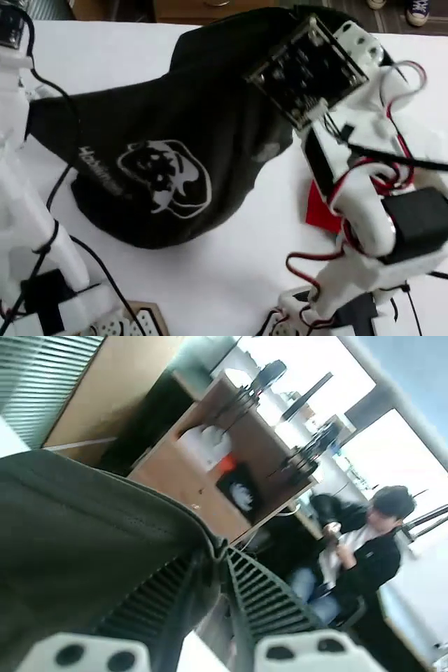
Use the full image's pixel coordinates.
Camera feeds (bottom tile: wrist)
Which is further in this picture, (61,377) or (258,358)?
(258,358)

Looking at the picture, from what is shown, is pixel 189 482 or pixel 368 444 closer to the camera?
pixel 189 482

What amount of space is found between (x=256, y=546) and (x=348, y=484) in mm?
1086

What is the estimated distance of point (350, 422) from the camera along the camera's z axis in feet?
8.217

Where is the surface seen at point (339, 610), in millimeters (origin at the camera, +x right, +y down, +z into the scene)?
(626, 612, 1822)

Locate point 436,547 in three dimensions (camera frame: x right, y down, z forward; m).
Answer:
(1.648, 0.349, 2.541)

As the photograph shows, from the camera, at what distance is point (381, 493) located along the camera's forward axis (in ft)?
6.250

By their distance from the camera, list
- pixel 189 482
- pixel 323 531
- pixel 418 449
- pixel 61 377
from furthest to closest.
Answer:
pixel 418 449 → pixel 323 531 → pixel 189 482 → pixel 61 377

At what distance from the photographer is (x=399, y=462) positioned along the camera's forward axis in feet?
8.342

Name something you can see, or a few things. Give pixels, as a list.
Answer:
- shirt (85,533)

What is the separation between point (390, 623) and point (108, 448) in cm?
208.2

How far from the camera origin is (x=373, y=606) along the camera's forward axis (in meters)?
2.068

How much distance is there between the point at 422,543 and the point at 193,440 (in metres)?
2.111

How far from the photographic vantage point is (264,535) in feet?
6.894

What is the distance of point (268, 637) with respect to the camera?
81 mm

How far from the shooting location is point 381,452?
8.431 ft

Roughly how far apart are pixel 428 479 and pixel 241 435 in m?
1.751

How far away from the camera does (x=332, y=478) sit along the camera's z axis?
2.710 m
